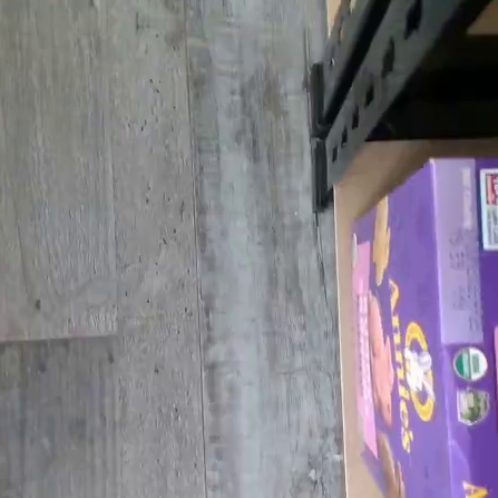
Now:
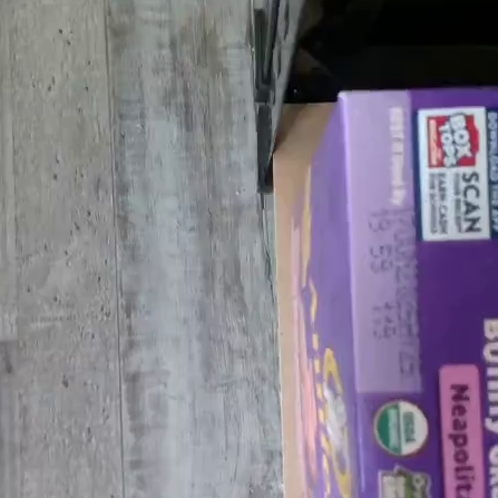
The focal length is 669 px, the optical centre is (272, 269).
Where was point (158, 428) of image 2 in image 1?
[232, 408]
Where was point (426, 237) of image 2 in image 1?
[485, 247]
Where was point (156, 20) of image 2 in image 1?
[229, 72]
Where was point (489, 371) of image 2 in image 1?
out of view
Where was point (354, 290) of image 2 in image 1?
[441, 280]
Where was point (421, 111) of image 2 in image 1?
[482, 170]
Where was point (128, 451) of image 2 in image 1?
[208, 427]
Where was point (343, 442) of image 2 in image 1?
[426, 381]
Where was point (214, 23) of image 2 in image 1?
[276, 74]
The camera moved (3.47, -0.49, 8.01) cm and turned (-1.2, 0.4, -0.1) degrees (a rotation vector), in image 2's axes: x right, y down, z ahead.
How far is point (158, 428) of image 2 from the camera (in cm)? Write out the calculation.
Same point in image 1: (232, 408)
Lens distortion: small
Corrected for the turn = (232, 408) rotated by (1.2, -0.4, 0.1) degrees = (227, 393)
Disparity in x = 227 - 158 = 69 px
Pixels from centre = 227 - 272 = -45 px
Depth = (focal length * move right - pixels from centre * move ahead) / disparity = (669 * 3.47 - (-45) * 8.01) / 69 = (2321.43 - (-360.45)) / 69 = 2681.88 / 69 = 38.9 cm
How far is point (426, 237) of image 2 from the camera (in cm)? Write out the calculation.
Same point in image 1: (485, 247)
Lens distortion: small
Corrected for the turn = (485, 247) rotated by (1.2, -0.4, 0.1) degrees = (480, 233)
Disparity in x = 480 - 426 = 54 px
Pixels from centre = 480 - 272 = 208 px
Depth = (focal length * move right - pixels from centre * move ahead) / disparity = (669 * 3.47 - 208 * 8.01) / 54 = (2321.43 - 1666.08) / 54 = 655.35 / 54 = 12.1 cm
